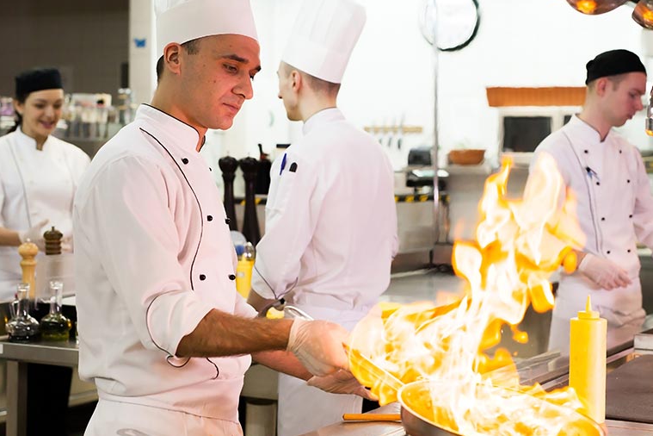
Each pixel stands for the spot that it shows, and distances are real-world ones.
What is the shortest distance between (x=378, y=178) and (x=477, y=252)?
1.55 meters

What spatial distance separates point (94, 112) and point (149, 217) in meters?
6.14

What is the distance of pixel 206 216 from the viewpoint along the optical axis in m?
2.06

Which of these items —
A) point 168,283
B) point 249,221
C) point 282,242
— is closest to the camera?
point 168,283

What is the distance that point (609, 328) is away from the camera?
3.39 meters

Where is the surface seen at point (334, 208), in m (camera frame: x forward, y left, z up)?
(3.21, -0.02, 0.03)

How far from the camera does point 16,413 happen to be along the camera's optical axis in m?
3.31

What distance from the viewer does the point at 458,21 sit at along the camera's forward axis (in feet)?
22.4

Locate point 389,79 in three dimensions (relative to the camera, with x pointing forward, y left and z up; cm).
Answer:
(742, -44, 96)

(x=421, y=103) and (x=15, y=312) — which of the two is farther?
(x=421, y=103)

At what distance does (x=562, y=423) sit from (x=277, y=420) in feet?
6.09

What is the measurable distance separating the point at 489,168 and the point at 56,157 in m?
2.64

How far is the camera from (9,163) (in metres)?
5.09

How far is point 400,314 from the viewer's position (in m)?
1.80

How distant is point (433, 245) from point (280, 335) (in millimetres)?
4777

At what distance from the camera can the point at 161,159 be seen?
199 centimetres

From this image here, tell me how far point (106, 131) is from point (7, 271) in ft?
10.1

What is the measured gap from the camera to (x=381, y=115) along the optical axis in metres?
7.43

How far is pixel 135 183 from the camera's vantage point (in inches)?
75.1

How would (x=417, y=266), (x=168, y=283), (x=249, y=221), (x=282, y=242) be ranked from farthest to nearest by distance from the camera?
(x=417, y=266)
(x=249, y=221)
(x=282, y=242)
(x=168, y=283)

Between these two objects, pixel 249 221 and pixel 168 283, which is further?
pixel 249 221

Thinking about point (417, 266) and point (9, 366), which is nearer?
point (9, 366)

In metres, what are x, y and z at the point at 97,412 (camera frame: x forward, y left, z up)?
(2.01, 0.42, -0.36)
